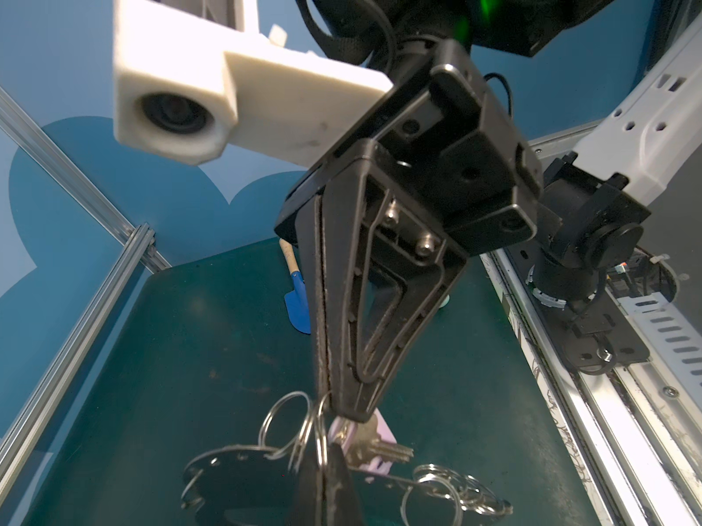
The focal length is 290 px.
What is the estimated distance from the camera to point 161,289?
24.27 inches

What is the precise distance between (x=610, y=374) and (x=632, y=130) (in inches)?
8.41

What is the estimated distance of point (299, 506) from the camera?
0.063 metres

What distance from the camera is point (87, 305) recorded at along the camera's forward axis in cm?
51.1

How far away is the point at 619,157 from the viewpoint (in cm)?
28.1

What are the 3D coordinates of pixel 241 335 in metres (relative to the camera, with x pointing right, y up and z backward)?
(-0.186, -0.116, -0.469)

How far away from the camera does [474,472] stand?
0.933 feet

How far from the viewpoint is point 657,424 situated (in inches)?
11.26

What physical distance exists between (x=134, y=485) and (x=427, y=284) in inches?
18.80

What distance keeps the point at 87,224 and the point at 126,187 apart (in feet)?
0.337

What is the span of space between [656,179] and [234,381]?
49.6cm

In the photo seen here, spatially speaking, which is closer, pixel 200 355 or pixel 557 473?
pixel 557 473

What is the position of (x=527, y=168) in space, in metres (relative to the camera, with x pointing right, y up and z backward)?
(0.064, 0.032, -0.122)

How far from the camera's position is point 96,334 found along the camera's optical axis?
0.471 m

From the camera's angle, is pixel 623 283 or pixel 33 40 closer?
pixel 623 283

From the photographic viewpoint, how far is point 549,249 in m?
0.316

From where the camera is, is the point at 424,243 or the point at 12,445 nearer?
the point at 424,243

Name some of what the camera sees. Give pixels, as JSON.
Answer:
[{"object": "keyring", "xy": [374, 454]}]
